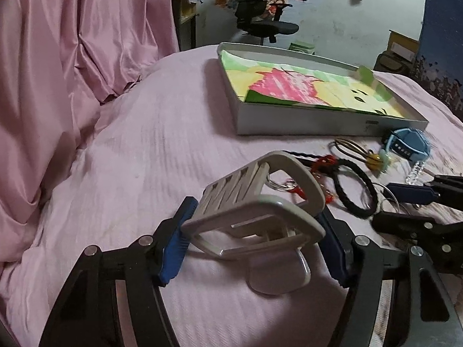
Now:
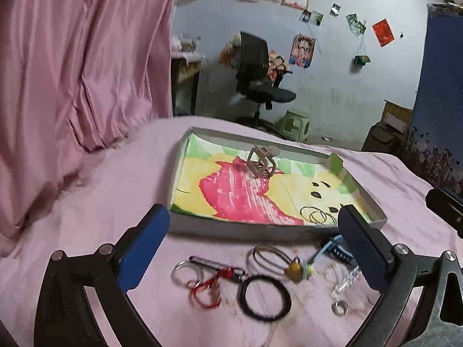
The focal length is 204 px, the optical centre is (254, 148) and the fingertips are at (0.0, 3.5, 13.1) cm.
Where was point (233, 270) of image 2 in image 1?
[333, 157]
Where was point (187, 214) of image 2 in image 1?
[264, 103]
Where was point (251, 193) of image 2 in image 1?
[303, 95]
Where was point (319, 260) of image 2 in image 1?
[388, 153]
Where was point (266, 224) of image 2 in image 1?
[343, 110]
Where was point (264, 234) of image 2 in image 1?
[336, 126]
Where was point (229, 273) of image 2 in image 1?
[332, 161]
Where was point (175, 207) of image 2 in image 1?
[249, 96]
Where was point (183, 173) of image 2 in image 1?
[230, 80]
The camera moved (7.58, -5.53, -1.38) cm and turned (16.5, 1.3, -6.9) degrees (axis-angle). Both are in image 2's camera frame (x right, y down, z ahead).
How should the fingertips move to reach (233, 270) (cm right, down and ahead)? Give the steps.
Match in image 1: (333, 157)
Lens distortion: large, but it has little effect on this depth
Without the rotation = (333, 157) rotated by (-16.5, -1.3, 6.9) degrees = (327, 228)
Disparity in x = 327 - 233 = 94 px
Pixels from centre = 327 - 254 = 73 px
Depth = (focal length * move right - pixels from centre * move ahead) / disparity = (204 * 7.58 - 73 * (-1.38)) / 94 = (1546.32 - (-100.74)) / 94 = 1647.06 / 94 = 17.5 cm
Right of the camera: about -2.1 cm
Down from the camera: about 12.0 cm
Offset = (right, down, depth) - fingertips = (-2.1, 12.0, 17.5) - (0.0, 3.5, 13.1) = (-2.1, 8.5, 4.4) cm
Would the fingertips close on that exact spot? no
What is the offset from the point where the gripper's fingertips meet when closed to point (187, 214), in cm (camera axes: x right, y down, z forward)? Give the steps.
Match in image 1: (264, 103)
Lens distortion: too large to triangulate
Estimated depth: about 19.5 cm
Right of the camera: about -6.9 cm
Down from the camera: about 6.8 cm
Offset = (right, down, depth) - fingertips = (-6.9, 6.8, 19.5) - (0.0, 3.5, 13.1) = (-6.9, 3.3, 6.4) cm
Would the fingertips close on that exact spot? no
